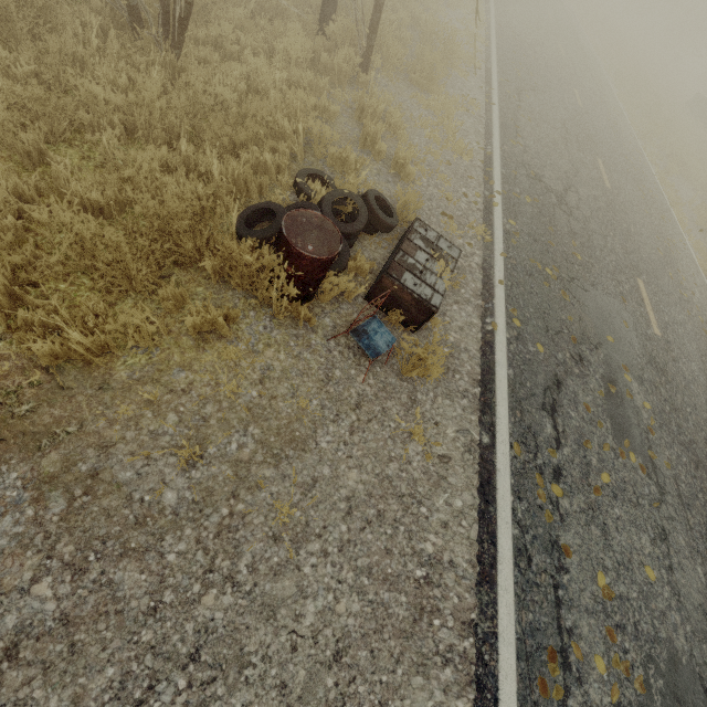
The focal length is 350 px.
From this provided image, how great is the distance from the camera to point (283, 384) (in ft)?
11.2

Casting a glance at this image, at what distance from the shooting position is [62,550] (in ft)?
7.55

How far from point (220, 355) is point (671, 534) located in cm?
566

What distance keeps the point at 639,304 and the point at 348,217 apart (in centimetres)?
612

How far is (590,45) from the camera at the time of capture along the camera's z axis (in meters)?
19.8

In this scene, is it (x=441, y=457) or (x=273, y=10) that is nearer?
(x=441, y=457)

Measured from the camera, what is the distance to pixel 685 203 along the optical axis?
508 inches

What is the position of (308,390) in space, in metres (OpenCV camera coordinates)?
(-0.43, 0.36, 3.42)

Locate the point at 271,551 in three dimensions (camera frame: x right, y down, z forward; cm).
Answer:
(-64, 154, 274)

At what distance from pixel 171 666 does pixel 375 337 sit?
288cm

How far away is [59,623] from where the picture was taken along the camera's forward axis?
7.02 ft

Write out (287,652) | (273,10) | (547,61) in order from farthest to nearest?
(547,61)
(273,10)
(287,652)

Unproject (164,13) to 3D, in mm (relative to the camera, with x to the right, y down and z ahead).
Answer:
(-2466, -4422, 4602)

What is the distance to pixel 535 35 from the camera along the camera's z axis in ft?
46.9

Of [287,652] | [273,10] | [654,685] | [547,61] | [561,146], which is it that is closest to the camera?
[287,652]

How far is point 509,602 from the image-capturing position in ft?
10.5

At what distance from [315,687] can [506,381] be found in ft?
11.8

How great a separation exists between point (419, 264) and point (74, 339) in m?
3.44

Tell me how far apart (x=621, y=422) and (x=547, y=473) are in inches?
72.1

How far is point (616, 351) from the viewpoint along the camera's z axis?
18.9 feet

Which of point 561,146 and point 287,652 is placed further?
point 561,146

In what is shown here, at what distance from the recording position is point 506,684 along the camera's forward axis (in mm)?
2871
